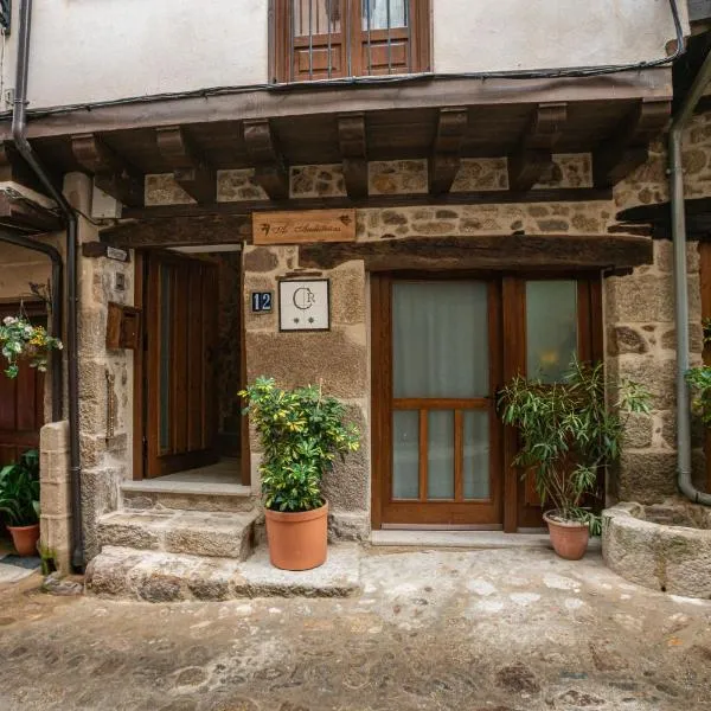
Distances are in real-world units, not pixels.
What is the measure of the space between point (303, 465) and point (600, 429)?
2014 mm

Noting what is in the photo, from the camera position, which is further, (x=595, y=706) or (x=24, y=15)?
(x=24, y=15)

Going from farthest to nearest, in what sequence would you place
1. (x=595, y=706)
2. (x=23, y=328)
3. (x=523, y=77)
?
(x=23, y=328) > (x=523, y=77) > (x=595, y=706)

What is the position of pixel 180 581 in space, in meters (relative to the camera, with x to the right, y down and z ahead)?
(-1.09, 1.41, 2.90)

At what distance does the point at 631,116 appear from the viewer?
2838 millimetres

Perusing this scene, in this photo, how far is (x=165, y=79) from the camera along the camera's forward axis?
3.09 m

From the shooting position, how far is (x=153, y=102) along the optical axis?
294 cm

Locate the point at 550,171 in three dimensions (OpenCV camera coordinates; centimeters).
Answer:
(139, -132, 333)

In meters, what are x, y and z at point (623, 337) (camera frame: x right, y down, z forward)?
(1.89, -0.13, 3.27)

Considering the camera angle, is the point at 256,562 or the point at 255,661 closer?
the point at 255,661

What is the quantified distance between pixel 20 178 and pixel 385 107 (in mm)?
2560

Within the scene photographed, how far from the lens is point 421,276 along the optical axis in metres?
3.67

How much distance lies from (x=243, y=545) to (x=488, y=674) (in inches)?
67.1

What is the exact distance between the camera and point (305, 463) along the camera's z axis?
296cm

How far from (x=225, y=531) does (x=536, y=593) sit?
1.99 meters

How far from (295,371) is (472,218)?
1698mm

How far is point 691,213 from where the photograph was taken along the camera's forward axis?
327 cm

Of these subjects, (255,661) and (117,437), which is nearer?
(255,661)

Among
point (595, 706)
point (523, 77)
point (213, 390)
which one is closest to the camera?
point (595, 706)

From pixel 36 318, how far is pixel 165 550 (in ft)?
7.39

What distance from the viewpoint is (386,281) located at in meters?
3.68

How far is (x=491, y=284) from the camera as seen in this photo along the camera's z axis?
366cm

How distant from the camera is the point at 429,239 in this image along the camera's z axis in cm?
337
